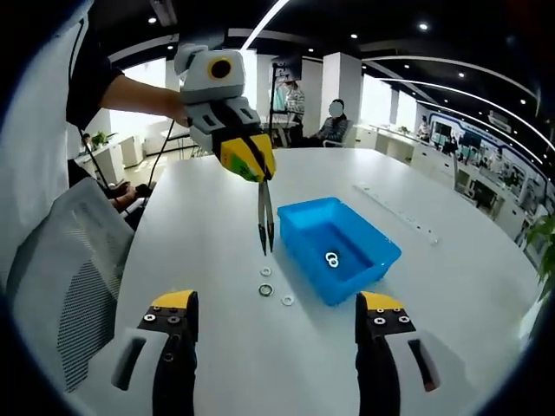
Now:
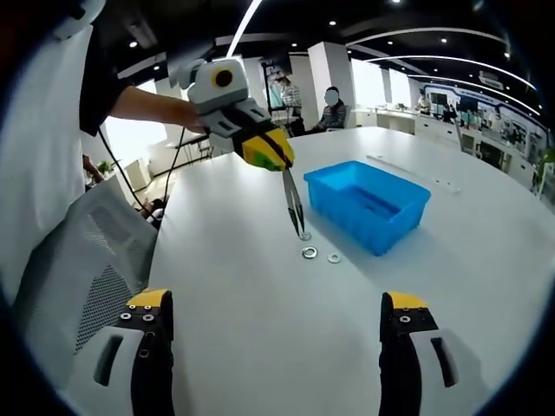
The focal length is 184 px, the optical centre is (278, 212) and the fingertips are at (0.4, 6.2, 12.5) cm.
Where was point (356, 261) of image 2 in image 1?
[308, 307]
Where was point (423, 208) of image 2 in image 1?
[389, 267]
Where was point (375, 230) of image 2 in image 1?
[330, 286]
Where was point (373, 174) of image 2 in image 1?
[350, 217]
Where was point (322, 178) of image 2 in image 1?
[294, 214]
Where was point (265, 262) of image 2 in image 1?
[224, 289]
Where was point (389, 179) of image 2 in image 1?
[364, 227]
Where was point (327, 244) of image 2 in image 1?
[284, 284]
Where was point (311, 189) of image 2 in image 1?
[282, 222]
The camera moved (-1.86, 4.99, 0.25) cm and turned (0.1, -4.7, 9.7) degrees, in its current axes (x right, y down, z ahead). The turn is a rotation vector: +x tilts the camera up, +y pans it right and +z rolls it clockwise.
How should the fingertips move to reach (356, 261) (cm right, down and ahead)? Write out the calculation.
Same point in image 1: (308, 307)
Lens distortion: too large to triangulate
Estimated depth ~ 19.0 cm
Right of the camera ~ 8.9 cm
Down from the camera ~ 5.6 cm
Offset = (right, down, depth) - fingertips = (8.9, 5.6, 19.0) - (0.4, 6.2, 12.5) = (8.5, -0.6, 6.5) cm
Between the fingers? no
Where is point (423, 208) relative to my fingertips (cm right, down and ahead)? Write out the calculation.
Same point in image 1: (389, 267)
Lens distortion: too large to triangulate
Estimated depth ~ 18.8 cm
Right of the camera ~ 19.3 cm
Down from the camera ~ -0.5 cm
Offset = (right, down, depth) - fingertips = (19.3, -0.5, 18.8) - (0.4, 6.2, 12.5) = (18.9, -6.7, 6.3) cm
Between the fingers? no
